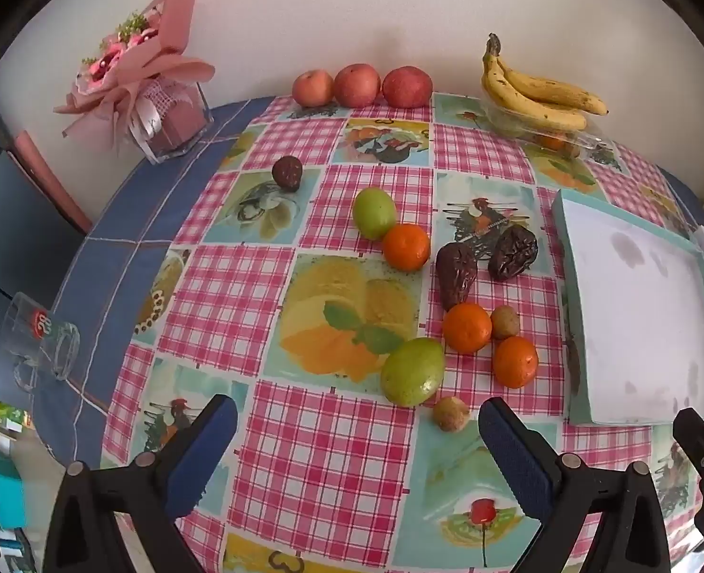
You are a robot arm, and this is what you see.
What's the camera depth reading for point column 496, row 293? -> 21.7 cm
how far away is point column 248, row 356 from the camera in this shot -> 21.5 cm
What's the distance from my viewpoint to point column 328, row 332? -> 21.8 cm
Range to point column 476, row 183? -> 27.7 cm
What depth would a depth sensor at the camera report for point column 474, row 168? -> 28.7 cm
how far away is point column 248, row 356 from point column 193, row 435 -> 15.5 cm
